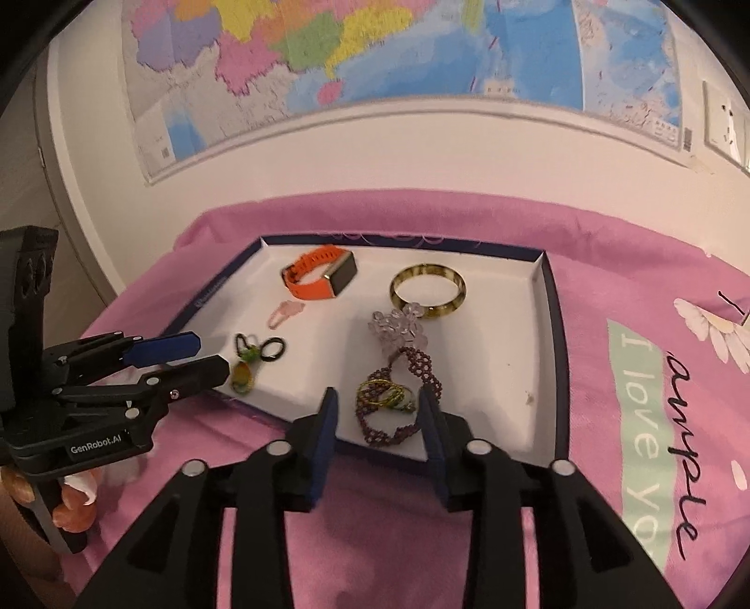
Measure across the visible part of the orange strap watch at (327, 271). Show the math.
Real size ≈ 6.3 cm
Opposite edges: (289, 290), (353, 259)
Apparent size = √((353 − 289)² + (290 − 259)²) = 71 px
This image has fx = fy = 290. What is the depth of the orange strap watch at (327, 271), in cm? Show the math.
Distance = focal length × real size / apparent size = 290 × 6.3 / 71 = 25.7 cm
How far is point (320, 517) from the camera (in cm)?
12.1
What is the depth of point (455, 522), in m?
0.11
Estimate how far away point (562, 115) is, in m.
0.18
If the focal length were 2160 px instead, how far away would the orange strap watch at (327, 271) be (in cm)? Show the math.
Distance = focal length × real size / apparent size = 2160 × 6.3 / 71 = 191.7 cm
